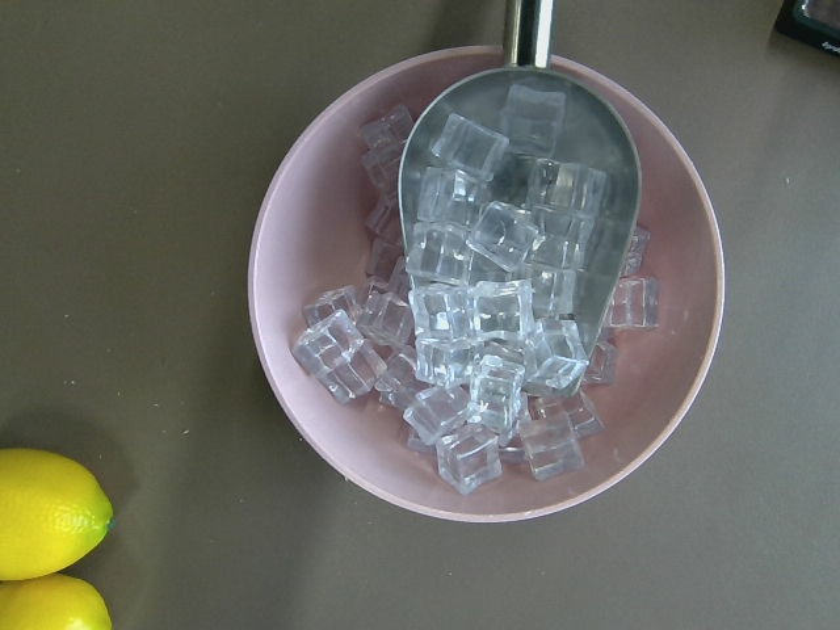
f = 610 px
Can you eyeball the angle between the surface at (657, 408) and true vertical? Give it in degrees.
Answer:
~10°
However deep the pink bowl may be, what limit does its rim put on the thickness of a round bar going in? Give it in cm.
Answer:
~19 cm
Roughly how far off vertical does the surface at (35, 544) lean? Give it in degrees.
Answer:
~61°
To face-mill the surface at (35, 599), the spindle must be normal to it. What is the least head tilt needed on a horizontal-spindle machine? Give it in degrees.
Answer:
~27°
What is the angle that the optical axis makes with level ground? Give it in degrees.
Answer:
~86°
